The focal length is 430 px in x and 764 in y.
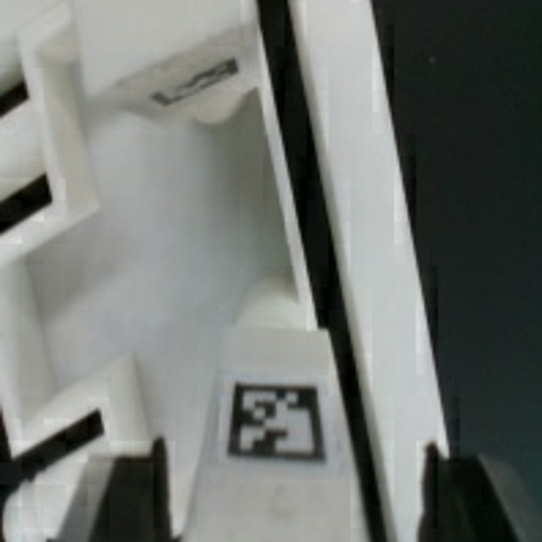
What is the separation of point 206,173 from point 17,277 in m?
0.07

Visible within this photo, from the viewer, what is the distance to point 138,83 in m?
0.08

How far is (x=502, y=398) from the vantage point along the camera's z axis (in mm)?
170

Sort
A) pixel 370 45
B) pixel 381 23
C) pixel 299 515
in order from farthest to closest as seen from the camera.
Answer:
pixel 381 23 → pixel 370 45 → pixel 299 515

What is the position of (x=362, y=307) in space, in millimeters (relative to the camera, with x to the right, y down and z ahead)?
(29, 7, 139)

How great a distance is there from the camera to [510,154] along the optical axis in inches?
6.42

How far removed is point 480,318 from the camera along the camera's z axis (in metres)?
0.17

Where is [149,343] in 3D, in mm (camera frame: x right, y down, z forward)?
(-47, 16, 167)

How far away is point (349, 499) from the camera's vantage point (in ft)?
0.28

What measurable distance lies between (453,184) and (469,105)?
0.057 ft

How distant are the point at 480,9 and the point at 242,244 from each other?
10.0 centimetres

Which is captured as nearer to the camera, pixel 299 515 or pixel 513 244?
pixel 299 515

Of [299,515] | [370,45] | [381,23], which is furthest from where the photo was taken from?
[381,23]

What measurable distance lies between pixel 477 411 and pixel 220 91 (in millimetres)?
121

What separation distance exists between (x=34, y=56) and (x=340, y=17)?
0.10 metres

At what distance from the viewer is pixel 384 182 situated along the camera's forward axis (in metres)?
0.14

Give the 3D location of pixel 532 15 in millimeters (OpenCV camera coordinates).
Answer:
(96, -53, 159)

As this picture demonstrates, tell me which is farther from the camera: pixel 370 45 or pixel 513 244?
pixel 513 244

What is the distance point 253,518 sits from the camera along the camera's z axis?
0.08m

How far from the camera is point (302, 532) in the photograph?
8.1 centimetres

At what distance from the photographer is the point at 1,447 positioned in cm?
17.0

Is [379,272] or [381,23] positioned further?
[381,23]

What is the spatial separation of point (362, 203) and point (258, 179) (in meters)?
0.04
